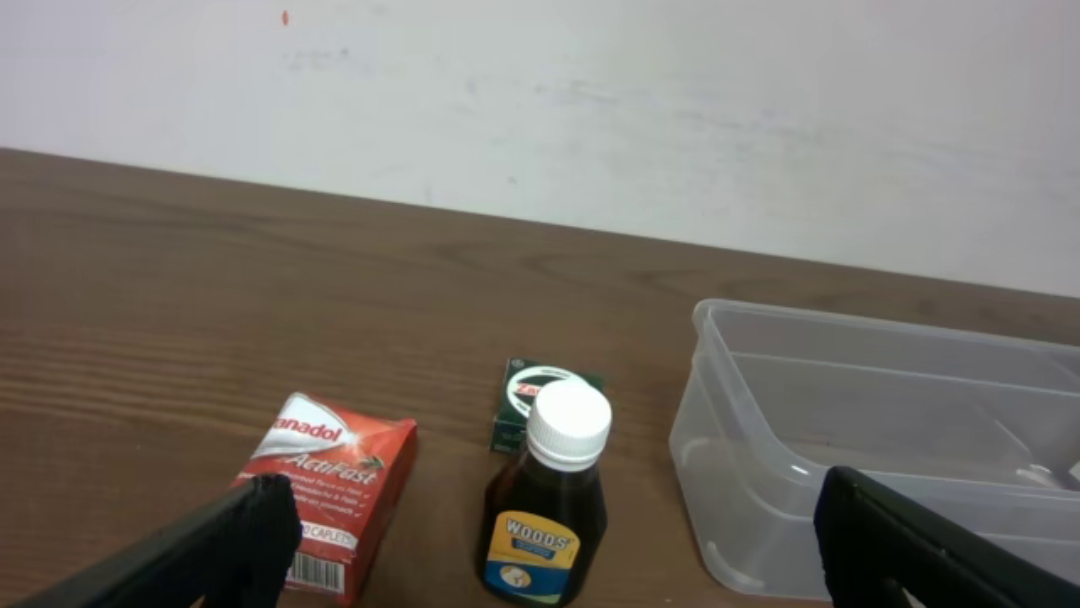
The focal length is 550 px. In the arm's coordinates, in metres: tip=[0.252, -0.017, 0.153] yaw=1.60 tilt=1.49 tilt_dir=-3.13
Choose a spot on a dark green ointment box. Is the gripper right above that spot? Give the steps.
Dark green ointment box: pixel (530, 374)
Going straight down, the gripper lands: below the image
Gap right in the image ≈ 0.017 m
Gap up in the image ≈ 0.209 m
Image right, in the arm's axes = (cos(yaw), sin(yaw)) = (cos(1.60), sin(1.60)) = (-0.029, 1.000)
Image up, in the arm's axes = (-sin(yaw), cos(yaw)) = (-1.000, -0.029)
Move = gap right × image right + gap up × image up = 0.017 × (-0.029, 1.000) + 0.209 × (-1.000, -0.029) = (-0.209, 0.011) m
New position = tip + move = (0.252, -0.017) + (-0.209, 0.011) = (0.043, -0.006) m
Length of the move = √((-0.209)² + 0.011²) = 0.209 m
Lined up (within 0.02 m)? 0.209 ≥ 0.02, so no
